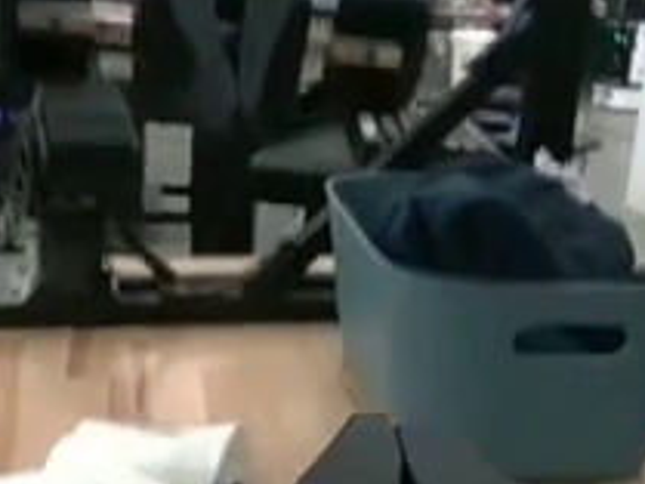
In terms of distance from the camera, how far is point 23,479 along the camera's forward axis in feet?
1.747

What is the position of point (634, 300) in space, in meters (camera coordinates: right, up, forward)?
(0.173, -0.033, 0.557)

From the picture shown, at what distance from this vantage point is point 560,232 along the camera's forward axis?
593 mm

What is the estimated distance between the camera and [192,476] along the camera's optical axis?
0.540 m

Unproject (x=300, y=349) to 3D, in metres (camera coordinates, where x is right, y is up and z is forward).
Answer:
(-0.017, -0.084, 0.767)

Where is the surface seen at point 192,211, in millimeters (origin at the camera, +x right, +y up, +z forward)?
(-165, 38, 1273)

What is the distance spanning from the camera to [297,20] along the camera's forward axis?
45.0 centimetres

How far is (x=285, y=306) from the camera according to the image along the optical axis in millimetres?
829

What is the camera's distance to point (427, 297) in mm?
557

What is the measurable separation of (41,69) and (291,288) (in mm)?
426

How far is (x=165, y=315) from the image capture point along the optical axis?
0.810 m

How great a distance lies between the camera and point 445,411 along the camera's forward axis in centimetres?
57.3

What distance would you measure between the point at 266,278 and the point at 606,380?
0.351 metres

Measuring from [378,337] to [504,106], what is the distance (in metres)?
0.348

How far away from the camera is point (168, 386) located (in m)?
0.691
